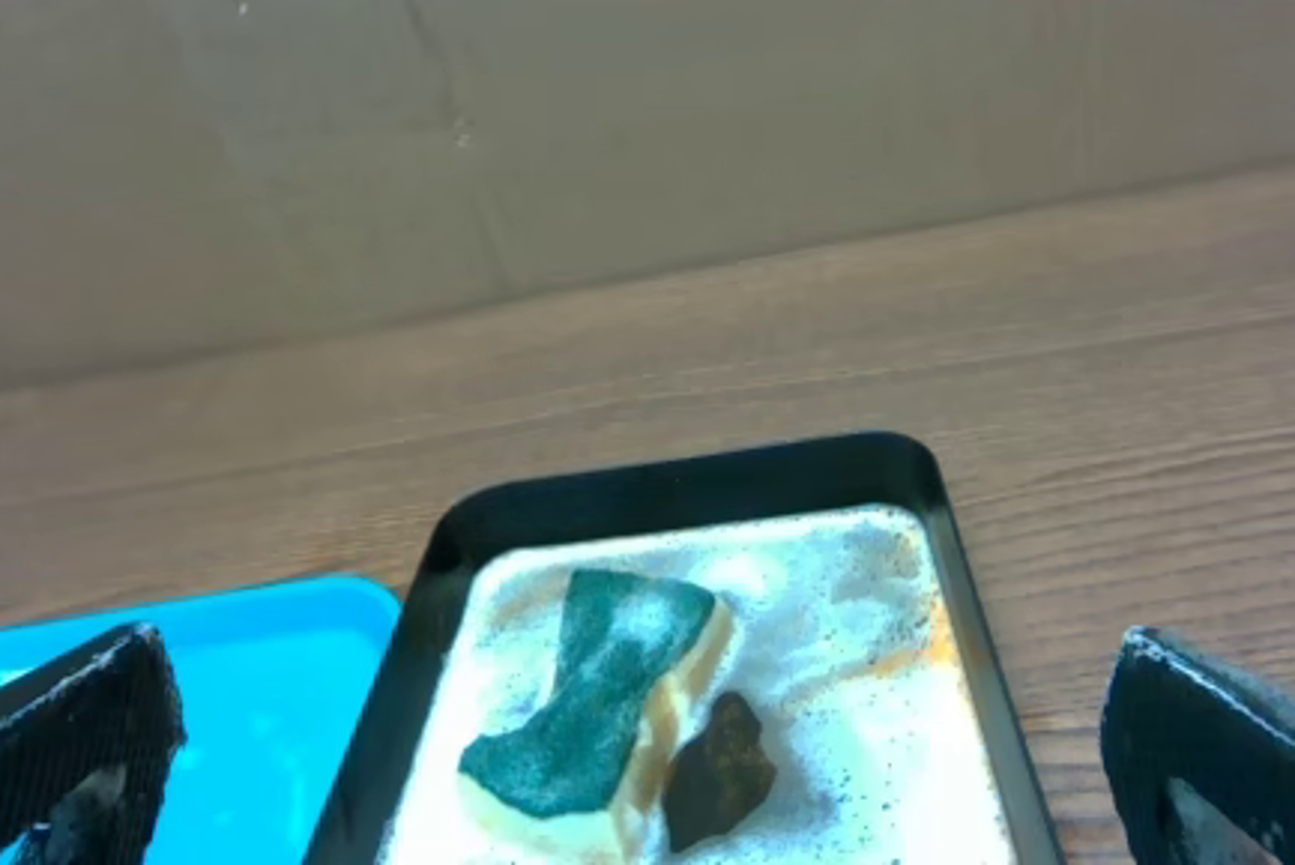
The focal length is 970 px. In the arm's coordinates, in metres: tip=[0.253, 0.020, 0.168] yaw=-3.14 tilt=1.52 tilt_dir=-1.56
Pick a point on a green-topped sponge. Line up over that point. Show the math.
Green-topped sponge: at (590, 689)
Going straight down, the gripper lands: below the image
Error right in the image ≈ -0.048 m
Error up in the image ≈ 0.137 m
Image right, in the arm's axes = (cos(yaw), sin(yaw)) = (cos(-3.14), sin(-3.14)) = (-1.000, -0.002)
Image up, in the arm's axes = (-sin(yaw), cos(yaw)) = (0.002, -1.000)
Move = error right * image right + error up * image up = -0.048 * (-1.000, -0.002) + 0.137 * (0.002, -1.000) = (0.048, -0.137) m
Goal = tip + move = (0.253, 0.020) + (0.048, -0.137) = (0.301, -0.117) m
Distance to move = sqrt(0.048^2 + (-0.137)^2) = 0.145 m
Already lined up (within 0.02 m)? 0.145 >= 0.02, so no
